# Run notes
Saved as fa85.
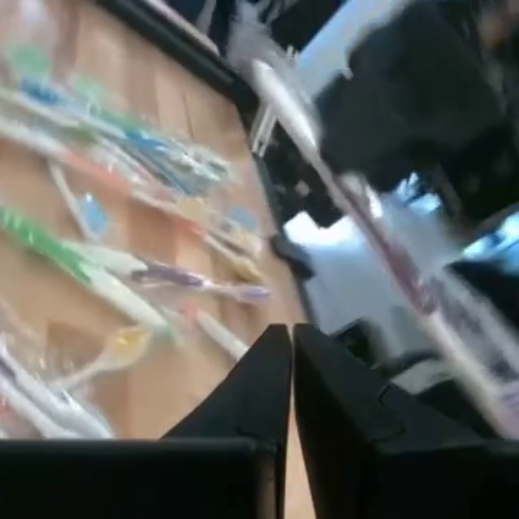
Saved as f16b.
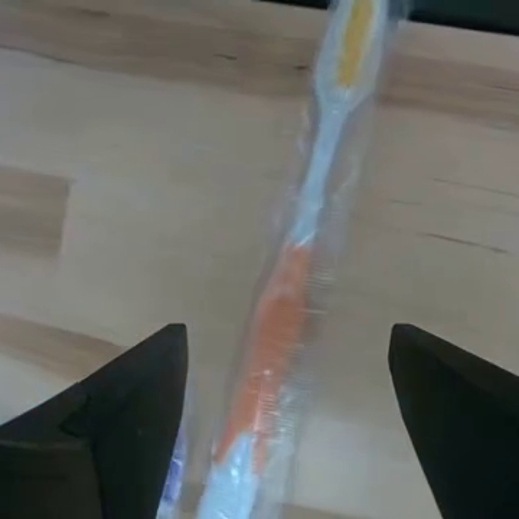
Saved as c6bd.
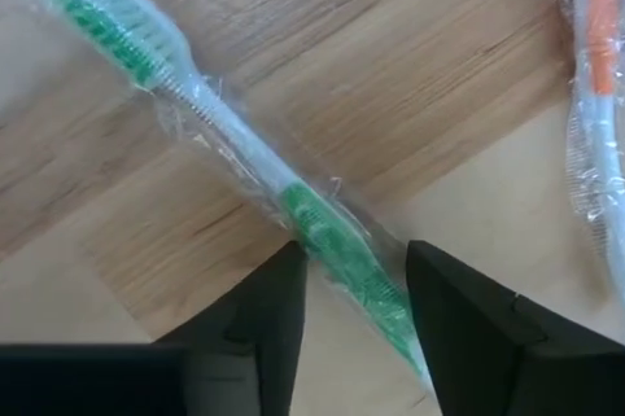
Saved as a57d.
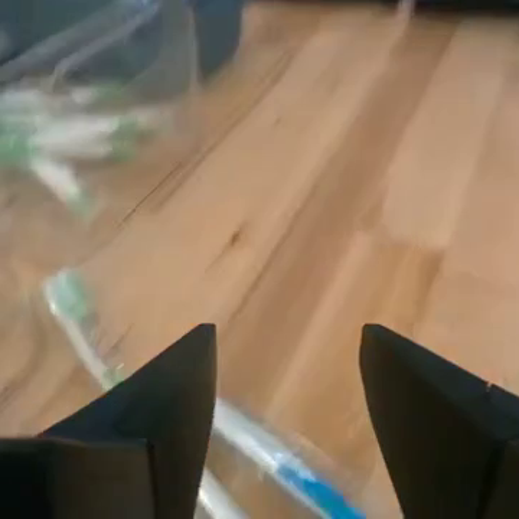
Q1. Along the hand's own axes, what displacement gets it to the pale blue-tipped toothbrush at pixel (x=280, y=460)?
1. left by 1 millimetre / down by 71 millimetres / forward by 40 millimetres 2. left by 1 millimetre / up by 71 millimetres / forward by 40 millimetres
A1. 1. left by 1 millimetre / down by 71 millimetres / forward by 40 millimetres

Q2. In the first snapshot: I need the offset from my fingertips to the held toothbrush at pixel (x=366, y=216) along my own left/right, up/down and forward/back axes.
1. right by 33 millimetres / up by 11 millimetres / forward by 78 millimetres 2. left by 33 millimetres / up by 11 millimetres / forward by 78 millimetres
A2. 1. right by 33 millimetres / up by 11 millimetres / forward by 78 millimetres

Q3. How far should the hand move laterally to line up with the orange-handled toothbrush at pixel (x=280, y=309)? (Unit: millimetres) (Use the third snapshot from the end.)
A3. Left by 3 millimetres

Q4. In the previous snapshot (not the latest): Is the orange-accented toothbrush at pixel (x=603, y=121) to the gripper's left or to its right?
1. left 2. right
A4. 2. right

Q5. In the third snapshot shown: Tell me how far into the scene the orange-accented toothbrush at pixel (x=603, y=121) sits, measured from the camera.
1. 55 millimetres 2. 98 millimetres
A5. 2. 98 millimetres

